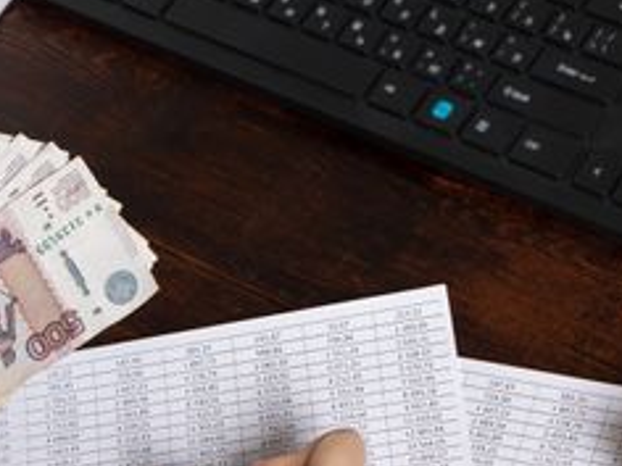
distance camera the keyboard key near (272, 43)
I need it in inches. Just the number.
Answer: 46.3
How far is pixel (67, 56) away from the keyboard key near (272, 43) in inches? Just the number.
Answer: 4.5
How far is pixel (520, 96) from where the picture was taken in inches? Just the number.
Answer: 44.7
